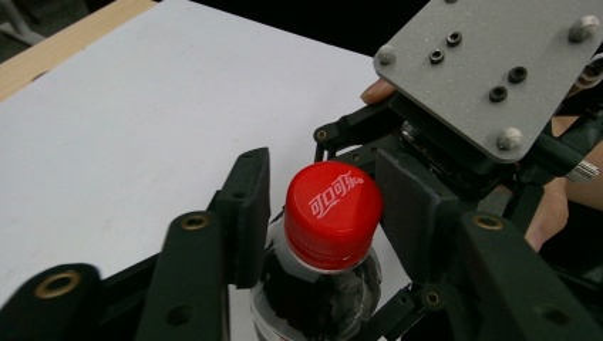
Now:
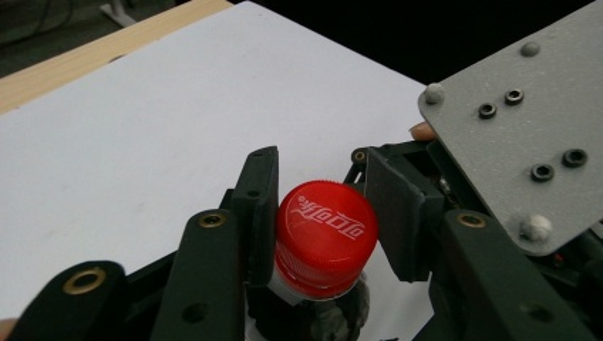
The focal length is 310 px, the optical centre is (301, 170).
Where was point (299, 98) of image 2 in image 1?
[246, 86]
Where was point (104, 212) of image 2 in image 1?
[69, 237]
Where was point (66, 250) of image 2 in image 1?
hidden
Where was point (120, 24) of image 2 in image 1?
[27, 43]
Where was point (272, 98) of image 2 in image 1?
[219, 91]
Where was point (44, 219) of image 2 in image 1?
[1, 259]
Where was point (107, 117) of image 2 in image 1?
[46, 139]
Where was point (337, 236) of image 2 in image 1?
moved
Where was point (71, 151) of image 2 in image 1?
[13, 182]
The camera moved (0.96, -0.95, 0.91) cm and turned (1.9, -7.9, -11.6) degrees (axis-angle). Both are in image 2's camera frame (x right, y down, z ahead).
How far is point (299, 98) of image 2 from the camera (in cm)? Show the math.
Same point in image 1: (246, 86)
Lens distortion: small
Corrected for the turn = (246, 86) rotated by (-1.9, 7.9, 11.6) degrees = (306, 93)
Disparity in x = 306 - 299 = 7 px, too small to triangulate
Depth ≈ 40.9 cm
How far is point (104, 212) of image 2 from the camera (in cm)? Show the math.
Same point in image 1: (69, 237)
Lens distortion: small
Corrected for the turn = (69, 237) rotated by (-1.9, 7.9, 11.6) degrees = (120, 201)
Disparity in x = 120 - 104 = 16 px
Pixels from centre = 120 - 301 = -181 px
Depth = (focal length × move right - pixels from centre × move ahead) / disparity = (310 × 0.96 - (-181) × 0.91) / 16 = (297.6 - (-164.71)) / 16 = 462.31 / 16 = 28.9 cm
